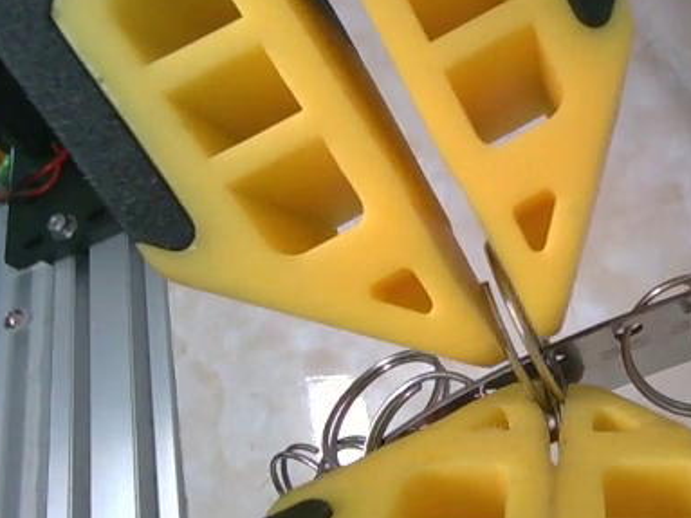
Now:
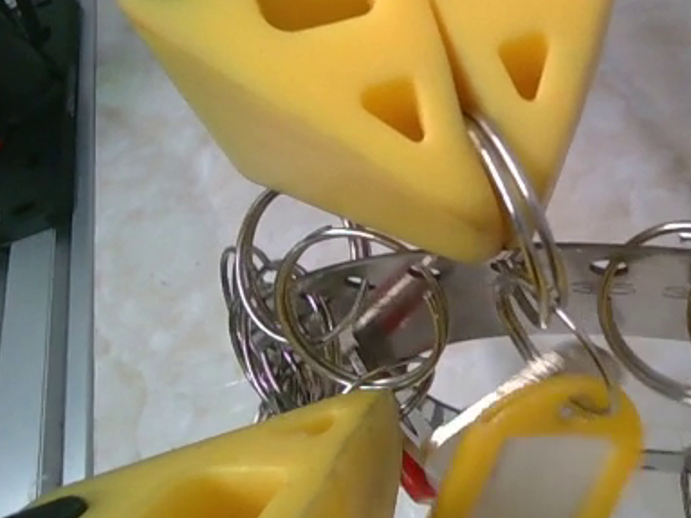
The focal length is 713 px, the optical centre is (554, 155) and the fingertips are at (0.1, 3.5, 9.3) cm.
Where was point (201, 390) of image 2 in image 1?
[273, 389]
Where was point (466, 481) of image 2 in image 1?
out of view
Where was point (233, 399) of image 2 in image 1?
[304, 397]
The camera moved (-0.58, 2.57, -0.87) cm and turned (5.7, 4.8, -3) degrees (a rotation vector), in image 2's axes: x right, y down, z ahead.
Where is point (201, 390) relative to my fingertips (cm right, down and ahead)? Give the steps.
Same point in image 1: (273, 389)
Lens distortion: small
Corrected for the turn = (273, 389) rotated by (-5.7, -4.8, 3) degrees = (174, 464)
Parallax in y = 464 - 390 = 74 px
Pixels from centre = 464 - 155 = 309 px
Depth = (focal length × move down - pixels from centre × move ahead) / parallax = (713 × 2.57 - 309 × (-0.87)) / 74 = (1832.41 - (-268.83)) / 74 = 2101.24 / 74 = 28.4 cm
Right of the camera ≈ -14.2 cm
Down from the camera ≈ 9.5 cm
Offset = (right, down, depth) - fingertips = (-14.2, 9.5, 28.4) - (0.1, 3.5, 9.3) = (-14.3, 6.0, 19.1) cm
Is that point where the fingertips would close? no
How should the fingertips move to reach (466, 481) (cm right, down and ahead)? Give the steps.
Same point in image 1: out of view, so can't triangulate
Depth ≈ 8.0 cm
Right of the camera = (x - centre x) × depth / focal length = (466 - 554) × 8.0 / 713 = -1.0 cm
Down from the camera = (y - centre y) × depth / focal length = (481 - 155) × 8.0 / 713 = 3.7 cm
Offset = (right, down, depth) - fingertips = (-1.0, 3.7, 8.0) - (0.1, 3.5, 9.3) = (-1.1, 0.2, -1.3) cm
Is that point where the fingertips would close? yes
